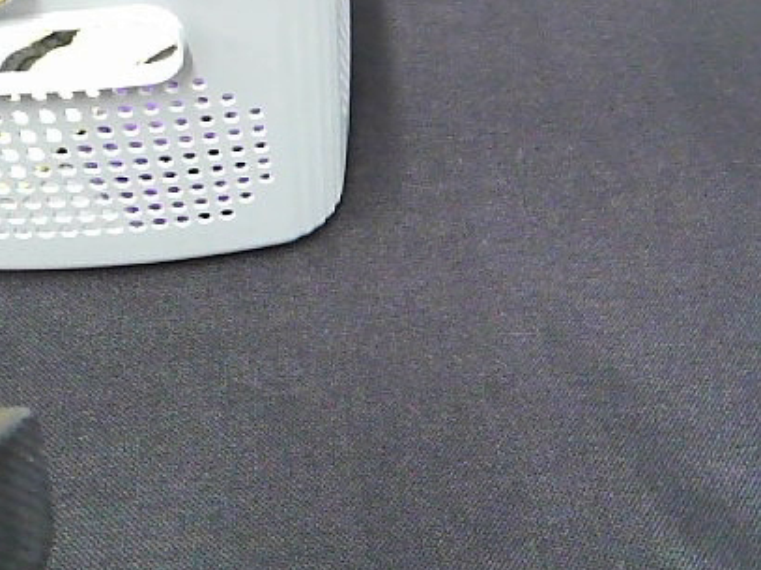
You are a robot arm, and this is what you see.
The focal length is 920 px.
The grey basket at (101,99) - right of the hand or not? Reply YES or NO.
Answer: NO
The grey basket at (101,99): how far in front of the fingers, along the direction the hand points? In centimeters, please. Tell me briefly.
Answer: Roughly 25.5 cm ahead of the tips.
